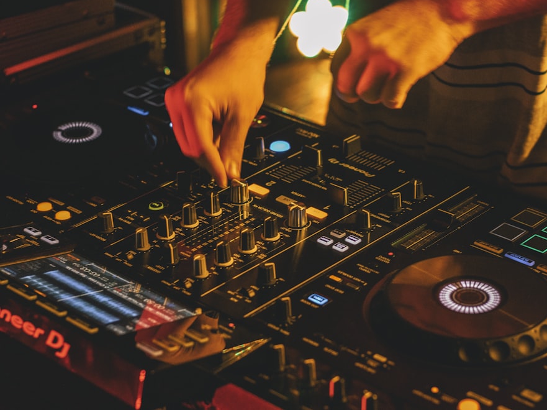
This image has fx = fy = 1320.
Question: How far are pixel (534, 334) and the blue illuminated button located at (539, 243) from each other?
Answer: About 15.7cm

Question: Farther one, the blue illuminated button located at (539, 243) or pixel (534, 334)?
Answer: The blue illuminated button located at (539, 243)

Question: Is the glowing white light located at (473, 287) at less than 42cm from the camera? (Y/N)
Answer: N

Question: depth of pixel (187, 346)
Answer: About 95.2cm

